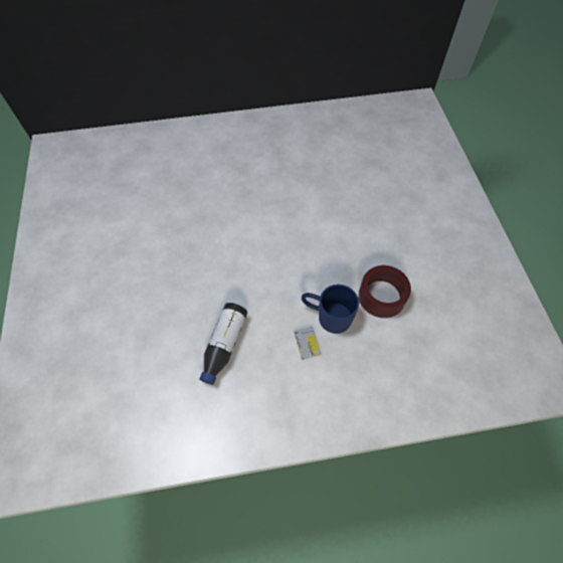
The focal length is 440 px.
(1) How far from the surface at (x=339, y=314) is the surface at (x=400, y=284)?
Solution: 0.144 m
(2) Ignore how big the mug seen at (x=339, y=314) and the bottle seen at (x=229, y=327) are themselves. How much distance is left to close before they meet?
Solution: 0.112 m
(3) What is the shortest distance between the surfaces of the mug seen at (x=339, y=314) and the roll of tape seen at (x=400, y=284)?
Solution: 0.026 m
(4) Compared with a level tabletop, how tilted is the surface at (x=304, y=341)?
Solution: 1°
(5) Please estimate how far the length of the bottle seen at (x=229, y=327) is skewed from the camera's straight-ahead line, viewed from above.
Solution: 18°
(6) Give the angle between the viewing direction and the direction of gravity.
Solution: 29°
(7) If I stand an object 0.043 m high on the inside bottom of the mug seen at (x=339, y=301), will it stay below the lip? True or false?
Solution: True
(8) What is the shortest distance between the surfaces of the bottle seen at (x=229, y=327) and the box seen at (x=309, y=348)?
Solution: 0.101 m
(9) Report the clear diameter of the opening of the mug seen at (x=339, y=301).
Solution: 0.070 m
